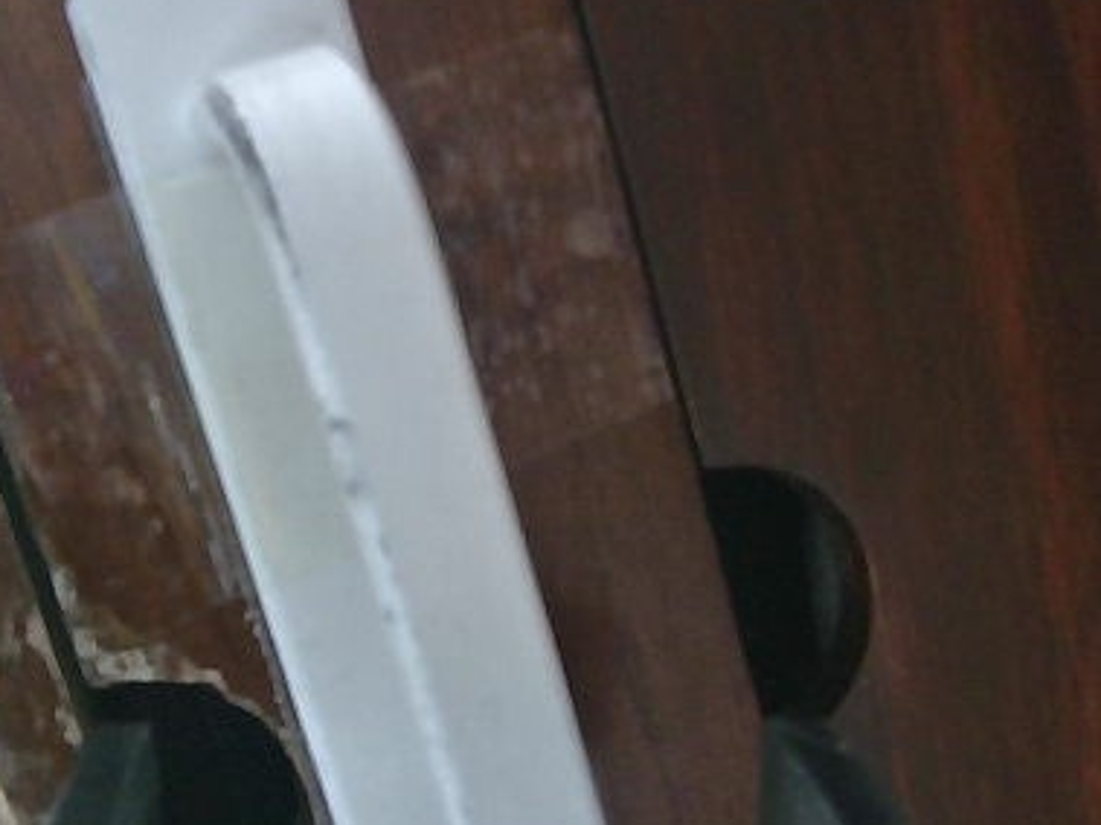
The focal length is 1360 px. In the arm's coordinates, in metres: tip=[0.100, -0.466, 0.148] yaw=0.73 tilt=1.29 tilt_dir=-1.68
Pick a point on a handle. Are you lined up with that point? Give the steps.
Handle: at (422, 684)
Spot straight below the gripper: (636, 681)
Error right in the image ≈ 0.008 m (as if seen from straight overhead; perspective puts the point's pixel left of the landing spot)
Error up in the image ≈ 0.036 m
Image right, in the arm's axes = (cos(yaw), sin(yaw)) = (cos(0.73), sin(0.73)) = (0.745, 0.667)
Image up, in the arm's axes = (-sin(yaw), cos(yaw)) = (-0.667, 0.745)
Move = error right · image right + error up · image up = 0.008 · (0.745, 0.667) + 0.036 · (-0.667, 0.745) = (-0.018, 0.032) m
New position = tip + move = (0.100, -0.466) + (-0.018, 0.032) = (0.082, -0.434) m
Length of the move = √((-0.018)² + 0.032²) = 0.037 m
Lined up (within 0.02 m)? 0.037 ≥ 0.02, so no
